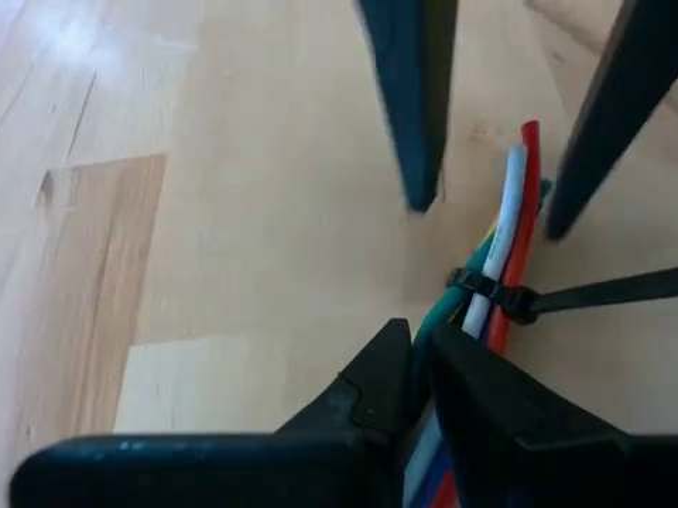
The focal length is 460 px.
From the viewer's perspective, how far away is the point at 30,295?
0.150 metres

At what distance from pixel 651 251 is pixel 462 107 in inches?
2.98

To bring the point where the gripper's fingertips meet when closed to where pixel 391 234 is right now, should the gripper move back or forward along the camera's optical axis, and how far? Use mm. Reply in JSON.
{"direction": "forward", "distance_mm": 27}

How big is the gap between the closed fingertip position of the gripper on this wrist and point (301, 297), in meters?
0.038

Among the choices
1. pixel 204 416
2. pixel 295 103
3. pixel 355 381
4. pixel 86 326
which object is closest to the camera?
pixel 355 381

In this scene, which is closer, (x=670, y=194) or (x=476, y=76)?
(x=670, y=194)

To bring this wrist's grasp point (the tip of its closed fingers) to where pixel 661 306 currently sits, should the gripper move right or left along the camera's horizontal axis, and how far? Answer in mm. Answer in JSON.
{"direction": "right", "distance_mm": 62}

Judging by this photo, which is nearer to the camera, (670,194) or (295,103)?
(670,194)

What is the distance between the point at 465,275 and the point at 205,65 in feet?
0.465

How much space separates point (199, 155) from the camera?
0.166m

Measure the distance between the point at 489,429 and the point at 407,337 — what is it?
0.033 metres

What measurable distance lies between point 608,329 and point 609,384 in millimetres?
14

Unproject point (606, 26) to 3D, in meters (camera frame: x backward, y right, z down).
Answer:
(-0.162, 0.100, -0.085)

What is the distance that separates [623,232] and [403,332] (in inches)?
2.97

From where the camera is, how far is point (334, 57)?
0.587 ft

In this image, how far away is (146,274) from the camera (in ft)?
0.477

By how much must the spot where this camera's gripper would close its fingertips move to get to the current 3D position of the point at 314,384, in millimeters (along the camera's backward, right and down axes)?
(-10, -26, 14)

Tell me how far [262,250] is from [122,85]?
0.107m

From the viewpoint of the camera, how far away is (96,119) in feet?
0.608

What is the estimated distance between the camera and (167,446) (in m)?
0.035

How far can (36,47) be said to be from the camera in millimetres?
217

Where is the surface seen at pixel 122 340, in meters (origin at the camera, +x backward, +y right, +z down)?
(-0.136, -0.061, 0.025)

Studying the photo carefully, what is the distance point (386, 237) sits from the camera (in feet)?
0.444

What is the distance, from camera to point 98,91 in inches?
7.63

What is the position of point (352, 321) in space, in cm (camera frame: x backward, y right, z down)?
(-12.4, 0.4, 1.8)

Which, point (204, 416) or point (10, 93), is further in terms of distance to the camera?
point (10, 93)

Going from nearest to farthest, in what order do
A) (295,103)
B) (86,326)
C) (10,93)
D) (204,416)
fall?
(204,416)
(86,326)
(295,103)
(10,93)
